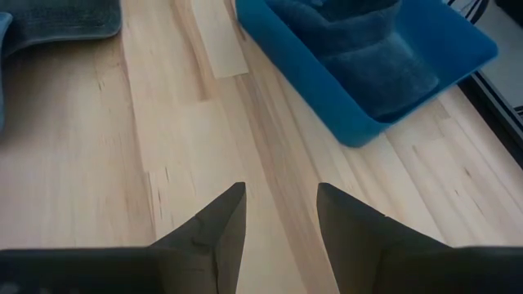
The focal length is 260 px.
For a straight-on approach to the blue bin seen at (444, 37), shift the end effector 0.21 metres right and 0.07 metres up.
